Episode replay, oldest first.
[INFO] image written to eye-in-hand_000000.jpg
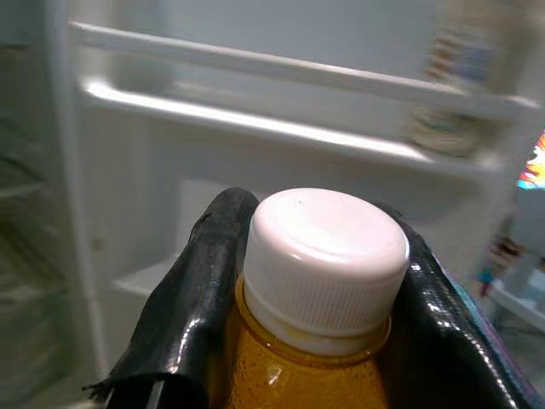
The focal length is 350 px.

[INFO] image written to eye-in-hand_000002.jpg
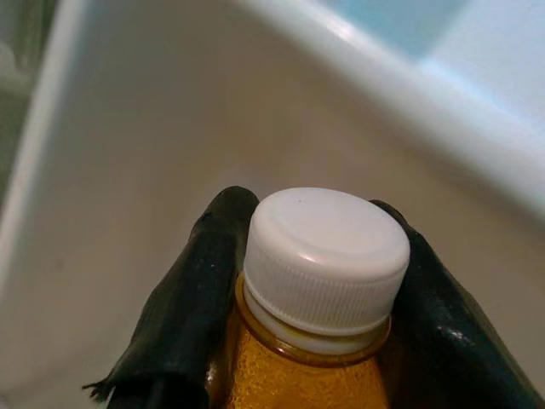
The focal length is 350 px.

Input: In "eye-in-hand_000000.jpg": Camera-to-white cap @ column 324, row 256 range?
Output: 55 mm.
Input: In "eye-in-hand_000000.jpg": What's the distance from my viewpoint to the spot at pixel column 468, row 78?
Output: 230 mm.
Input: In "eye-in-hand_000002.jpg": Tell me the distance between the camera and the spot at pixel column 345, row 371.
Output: 59 mm.
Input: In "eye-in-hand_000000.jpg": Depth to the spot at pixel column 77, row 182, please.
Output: 319 mm.
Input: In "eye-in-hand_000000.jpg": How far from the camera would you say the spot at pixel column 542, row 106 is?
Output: 218 mm.
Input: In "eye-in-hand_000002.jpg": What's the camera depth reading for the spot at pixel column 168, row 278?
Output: 61 mm.
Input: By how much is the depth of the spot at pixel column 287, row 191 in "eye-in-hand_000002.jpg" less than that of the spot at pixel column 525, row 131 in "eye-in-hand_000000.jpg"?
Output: 155 mm.
